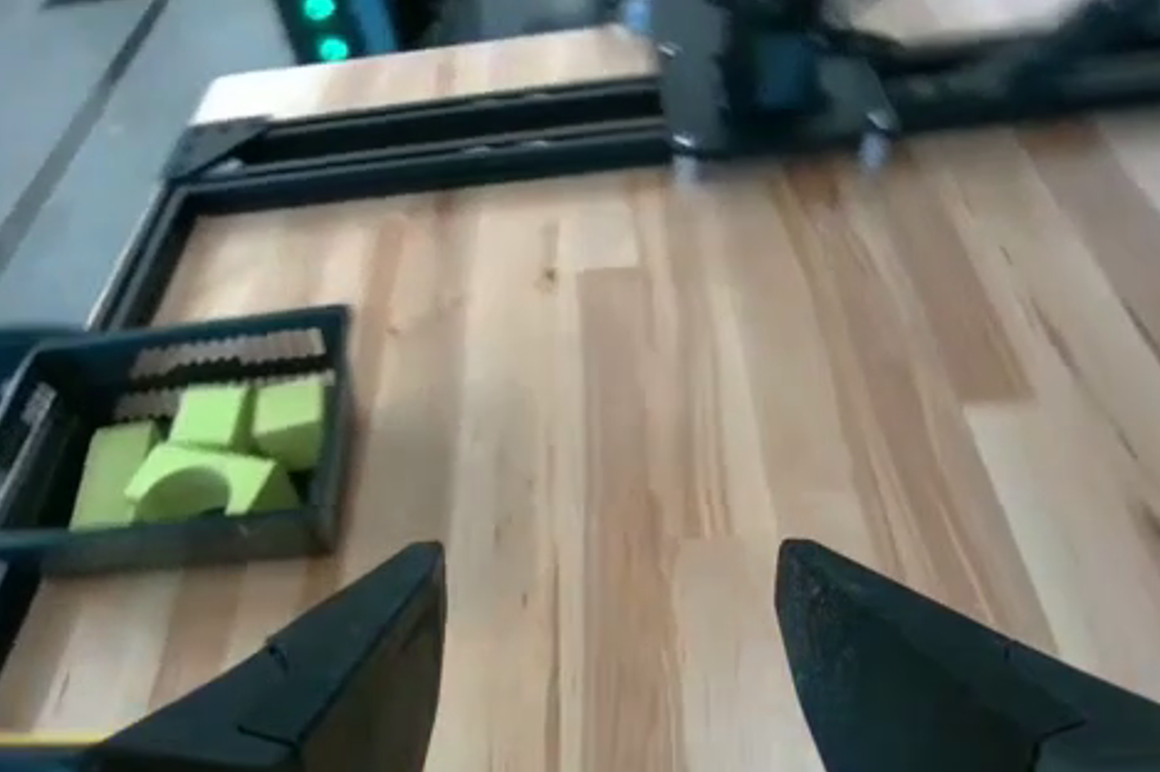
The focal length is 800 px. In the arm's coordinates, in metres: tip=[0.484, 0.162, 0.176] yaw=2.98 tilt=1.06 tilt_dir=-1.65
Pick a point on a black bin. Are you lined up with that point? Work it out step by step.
Black bin: pixel (159, 461)
Spot straight below the gripper: below the picture
Offset right in the picture: about -0.201 m
Offset up in the picture: about 0.159 m
Picture right, in the arm's axes = (cos(yaw), sin(yaw)) = (cos(2.98), sin(2.98)) = (-0.987, 0.161)
Picture up, in the arm's axes = (-sin(yaw), cos(yaw)) = (-0.161, -0.987)
Move = offset right * picture right + offset up * picture up = -0.201 * (-0.987, 0.161) + 0.159 * (-0.161, -0.987) = (0.173, -0.189) m
New position = tip + move = (0.484, 0.162) + (0.173, -0.189) = (0.657, -0.027) m
Length of the move = sqrt(0.173^2 + (-0.189)^2) = 0.256 m
Lined up (within 0.02 m)? 0.256 >= 0.02, so no
